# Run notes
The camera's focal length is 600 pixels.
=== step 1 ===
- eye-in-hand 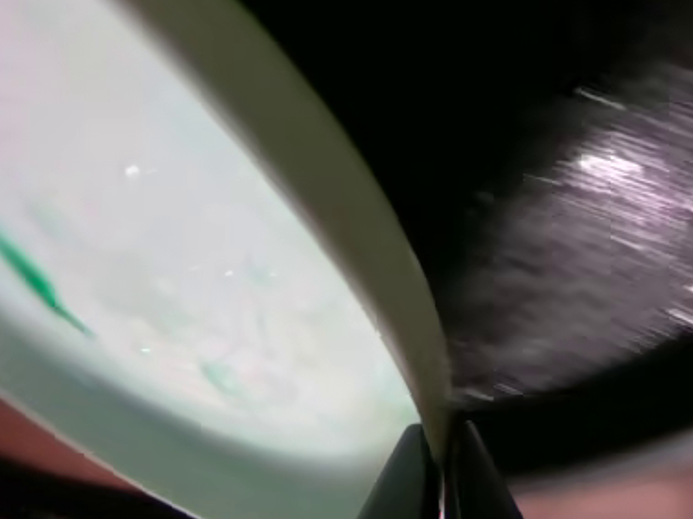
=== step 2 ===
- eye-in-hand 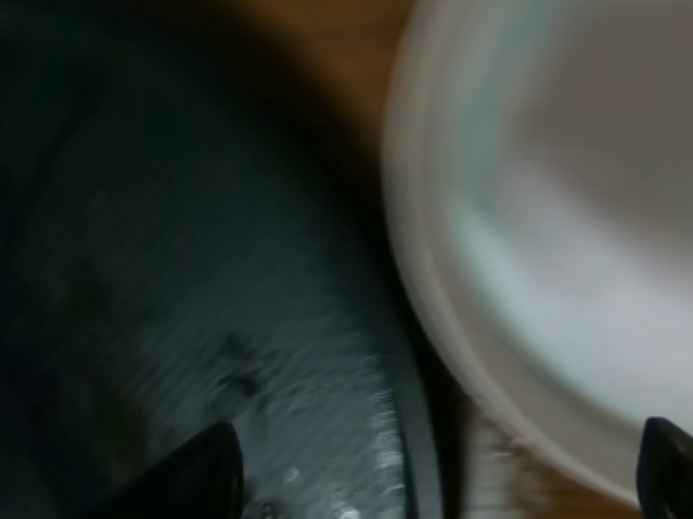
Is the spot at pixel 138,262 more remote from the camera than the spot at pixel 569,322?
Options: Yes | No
Yes

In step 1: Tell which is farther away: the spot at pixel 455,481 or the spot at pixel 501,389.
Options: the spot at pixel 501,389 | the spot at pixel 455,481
the spot at pixel 501,389

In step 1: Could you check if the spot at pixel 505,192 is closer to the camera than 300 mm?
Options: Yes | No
Yes

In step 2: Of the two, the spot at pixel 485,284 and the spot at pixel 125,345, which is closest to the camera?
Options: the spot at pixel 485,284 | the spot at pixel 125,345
the spot at pixel 485,284

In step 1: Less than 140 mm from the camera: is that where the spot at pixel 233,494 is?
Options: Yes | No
No

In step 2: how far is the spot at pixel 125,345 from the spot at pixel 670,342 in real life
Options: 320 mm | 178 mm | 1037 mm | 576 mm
178 mm

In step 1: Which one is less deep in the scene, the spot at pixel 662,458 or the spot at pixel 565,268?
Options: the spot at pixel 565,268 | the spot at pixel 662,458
the spot at pixel 565,268

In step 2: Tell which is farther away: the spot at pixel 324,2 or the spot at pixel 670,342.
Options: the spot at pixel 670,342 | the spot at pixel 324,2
the spot at pixel 324,2

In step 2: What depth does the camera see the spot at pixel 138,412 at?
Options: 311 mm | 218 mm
218 mm

